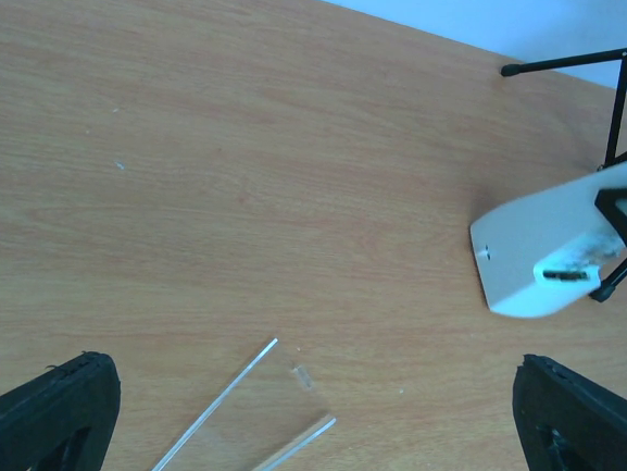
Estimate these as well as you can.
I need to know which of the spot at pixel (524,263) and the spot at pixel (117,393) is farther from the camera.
spot at pixel (524,263)
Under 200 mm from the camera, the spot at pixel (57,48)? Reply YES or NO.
NO
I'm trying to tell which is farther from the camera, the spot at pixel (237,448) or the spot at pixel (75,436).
spot at pixel (237,448)
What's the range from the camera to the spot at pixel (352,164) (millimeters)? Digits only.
465
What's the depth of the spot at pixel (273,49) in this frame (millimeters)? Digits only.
496
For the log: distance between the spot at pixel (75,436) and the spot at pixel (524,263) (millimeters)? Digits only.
411
